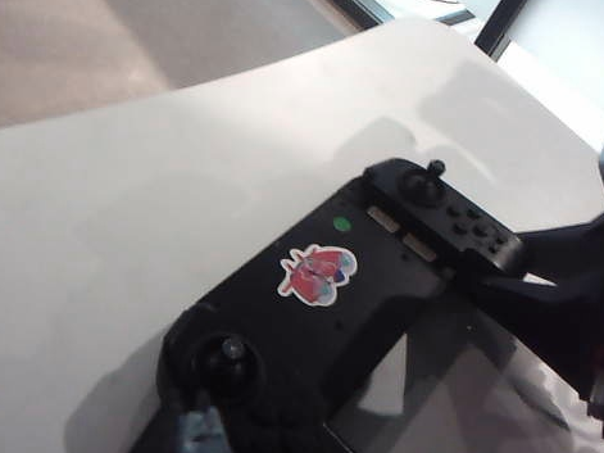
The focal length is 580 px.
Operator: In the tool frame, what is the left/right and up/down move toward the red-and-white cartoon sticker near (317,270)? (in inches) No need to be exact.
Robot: right 2 inches, then down 4 inches
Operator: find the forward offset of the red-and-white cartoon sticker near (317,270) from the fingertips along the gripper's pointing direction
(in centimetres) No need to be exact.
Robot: 18 centimetres
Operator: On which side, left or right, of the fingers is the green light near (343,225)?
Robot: right
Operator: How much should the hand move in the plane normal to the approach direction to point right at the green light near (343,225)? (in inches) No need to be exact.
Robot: right 3 inches, then down 4 inches
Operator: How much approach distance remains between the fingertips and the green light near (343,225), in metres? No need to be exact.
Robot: 0.21 metres
